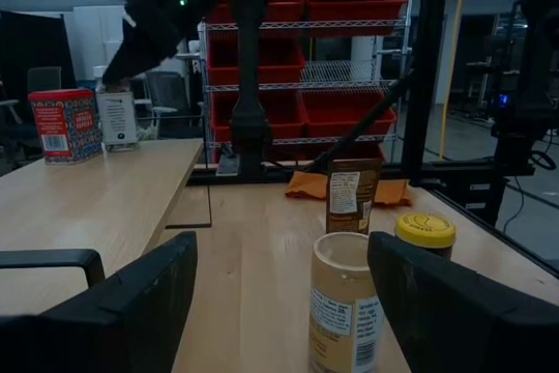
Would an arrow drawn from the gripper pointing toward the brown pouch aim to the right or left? Right.
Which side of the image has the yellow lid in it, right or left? Right.
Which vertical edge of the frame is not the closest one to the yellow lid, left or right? Left.
